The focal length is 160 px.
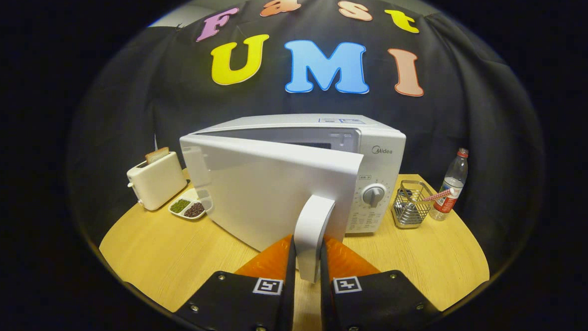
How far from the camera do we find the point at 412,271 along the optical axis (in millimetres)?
169

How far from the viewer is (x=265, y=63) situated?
57.3 cm

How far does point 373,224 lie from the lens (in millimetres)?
271

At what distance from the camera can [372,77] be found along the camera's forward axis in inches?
20.31

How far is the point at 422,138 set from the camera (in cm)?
53.3

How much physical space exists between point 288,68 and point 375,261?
775mm

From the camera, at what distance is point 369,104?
0.574 m

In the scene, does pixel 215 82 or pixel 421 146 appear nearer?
pixel 421 146

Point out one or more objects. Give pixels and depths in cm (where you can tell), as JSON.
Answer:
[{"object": "microwave", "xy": [373, 151], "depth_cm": 20.5}, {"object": "toaster", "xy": [156, 180]}, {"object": "round wooden table", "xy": [159, 255]}, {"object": "clear water bottle", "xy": [458, 169]}, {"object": "wire basket", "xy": [411, 205]}, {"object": "door", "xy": [263, 191], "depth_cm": 15.4}]

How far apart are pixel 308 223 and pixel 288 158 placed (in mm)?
58

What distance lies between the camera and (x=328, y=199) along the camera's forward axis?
0.119m

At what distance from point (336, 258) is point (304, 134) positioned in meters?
0.179

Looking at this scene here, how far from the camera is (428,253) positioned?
193mm

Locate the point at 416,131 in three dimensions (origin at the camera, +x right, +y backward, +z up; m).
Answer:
(0.514, -0.534, 0.175)

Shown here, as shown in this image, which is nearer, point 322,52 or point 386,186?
point 386,186

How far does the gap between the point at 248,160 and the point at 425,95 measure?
77.2 cm

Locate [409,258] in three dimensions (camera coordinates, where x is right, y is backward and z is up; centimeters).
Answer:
(21.6, -20.3, -20.3)
